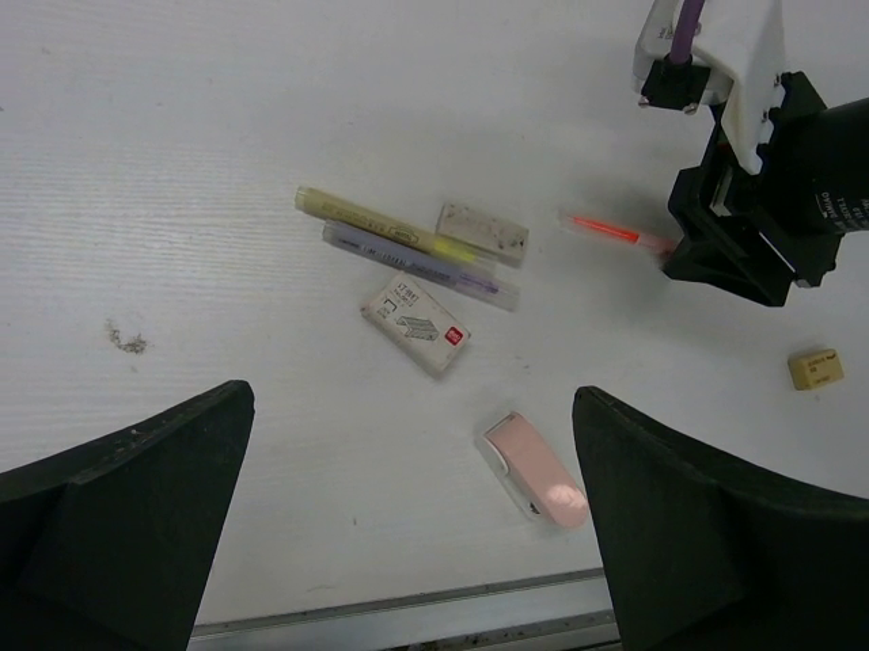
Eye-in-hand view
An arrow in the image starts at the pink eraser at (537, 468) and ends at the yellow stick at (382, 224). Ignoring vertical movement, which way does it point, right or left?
left

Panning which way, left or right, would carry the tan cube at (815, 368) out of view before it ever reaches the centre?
left

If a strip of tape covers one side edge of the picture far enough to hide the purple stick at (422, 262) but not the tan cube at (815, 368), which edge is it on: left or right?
left

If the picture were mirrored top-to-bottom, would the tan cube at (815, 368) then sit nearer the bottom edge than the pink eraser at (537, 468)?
yes

